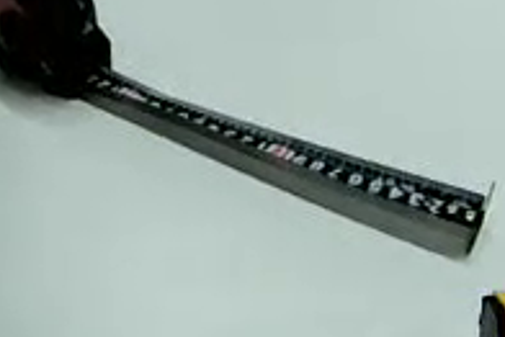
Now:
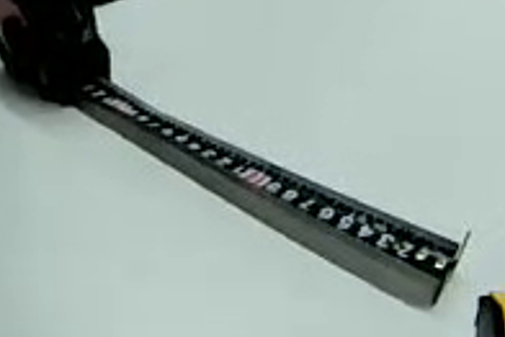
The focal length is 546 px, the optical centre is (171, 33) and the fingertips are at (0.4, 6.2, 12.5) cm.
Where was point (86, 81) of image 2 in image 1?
[89, 71]
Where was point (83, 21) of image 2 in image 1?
[85, 11]
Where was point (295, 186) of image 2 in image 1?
[320, 157]
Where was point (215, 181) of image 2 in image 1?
[235, 158]
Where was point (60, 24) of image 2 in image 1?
[59, 15]
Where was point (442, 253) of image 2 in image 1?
[471, 205]
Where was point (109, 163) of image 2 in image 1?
[119, 149]
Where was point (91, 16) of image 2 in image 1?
[91, 5]
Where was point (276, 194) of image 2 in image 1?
[303, 165]
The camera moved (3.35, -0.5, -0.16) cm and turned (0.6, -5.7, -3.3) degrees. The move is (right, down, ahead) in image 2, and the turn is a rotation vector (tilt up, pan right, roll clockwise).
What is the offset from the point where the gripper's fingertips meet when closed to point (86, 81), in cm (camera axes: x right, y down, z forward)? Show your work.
Match in image 1: (89, 71)
Lens distortion: small
With the camera's turn undone = (89, 71) rotated by (-0.6, 5.7, 3.3) degrees = (142, 73)
Disparity in x = 142 - 86 = 56 px
Pixels from centre = 142 - 171 = -29 px
Depth = (focal length × move right - pixels from centre × move ahead) / disparity = (546 × 3.35 - (-29) × (-0.16)) / 56 = (1829.1 - 4.64) / 56 = 1824.46 / 56 = 32.6 cm
Right of the camera = (x - centre x) × depth / focal length = (86 - 171) × 32.6 / 546 = -5.1 cm
Down from the camera = (y - centre y) × depth / focal length = (81 - 33) × 32.6 / 546 = 2.9 cm
From the fingertips = (right, down, depth) - fingertips = (-5.1, 2.9, 32.6) - (0.4, 6.2, 12.5) = (-5.5, -3.3, 20.1) cm
Would the fingertips close on that exact spot? no
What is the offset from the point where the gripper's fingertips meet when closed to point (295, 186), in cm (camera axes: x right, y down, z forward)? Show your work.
Match in image 1: (320, 157)
Lens distortion: small
With the camera's turn undone = (320, 157) rotated by (-0.6, 5.7, 3.3) degrees = (373, 177)
Disparity in x = 373 - 295 = 78 px
Pixels from centre = 373 - 171 = 202 px
Depth = (focal length × move right - pixels from centre × move ahead) / disparity = (546 × 3.35 - 202 × (-0.16)) / 78 = (1829.1 - (-32.32)) / 78 = 1861.42 / 78 = 23.9 cm
Right of the camera ≈ 5.6 cm
Down from the camera ≈ 7.0 cm
From the fingertips = (right, down, depth) - fingertips = (5.6, 7.0, 23.9) - (0.4, 6.2, 12.5) = (5.2, 0.8, 11.4) cm
Would the fingertips close on that exact spot? no
